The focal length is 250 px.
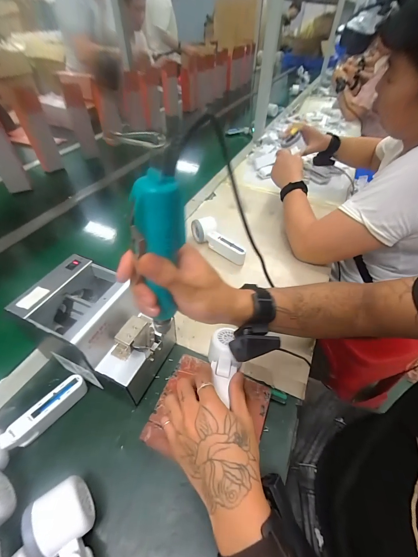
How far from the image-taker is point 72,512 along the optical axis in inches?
10.30

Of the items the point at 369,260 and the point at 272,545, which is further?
the point at 369,260

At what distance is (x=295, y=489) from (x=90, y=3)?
7.196ft

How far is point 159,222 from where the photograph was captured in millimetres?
212

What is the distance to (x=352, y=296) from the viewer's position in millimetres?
367

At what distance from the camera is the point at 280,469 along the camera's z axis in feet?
1.046

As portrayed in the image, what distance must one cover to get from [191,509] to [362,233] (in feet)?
1.764

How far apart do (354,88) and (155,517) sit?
2.129 meters

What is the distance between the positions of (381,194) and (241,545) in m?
0.535

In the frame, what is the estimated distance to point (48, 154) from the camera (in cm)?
90.4

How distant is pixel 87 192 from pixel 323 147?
86.9 cm

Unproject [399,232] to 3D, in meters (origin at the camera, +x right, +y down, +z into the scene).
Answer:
(0.352, -0.085, 0.467)

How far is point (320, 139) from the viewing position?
2.460 feet

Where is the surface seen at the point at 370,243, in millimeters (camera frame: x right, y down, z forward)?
(325, -69, 510)

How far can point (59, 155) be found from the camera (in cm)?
93.7

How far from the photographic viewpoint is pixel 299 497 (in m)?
0.412

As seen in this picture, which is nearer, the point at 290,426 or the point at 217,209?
the point at 290,426

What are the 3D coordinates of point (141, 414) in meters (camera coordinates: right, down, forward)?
(-0.101, 0.202, 0.366)

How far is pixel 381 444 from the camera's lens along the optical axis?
319 mm

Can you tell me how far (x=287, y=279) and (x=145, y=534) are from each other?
494 millimetres

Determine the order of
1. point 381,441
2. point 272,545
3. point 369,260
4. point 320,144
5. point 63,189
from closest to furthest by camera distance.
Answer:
point 272,545
point 381,441
point 369,260
point 320,144
point 63,189

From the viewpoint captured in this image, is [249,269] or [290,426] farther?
[249,269]

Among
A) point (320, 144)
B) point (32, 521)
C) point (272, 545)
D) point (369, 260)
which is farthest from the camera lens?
point (320, 144)
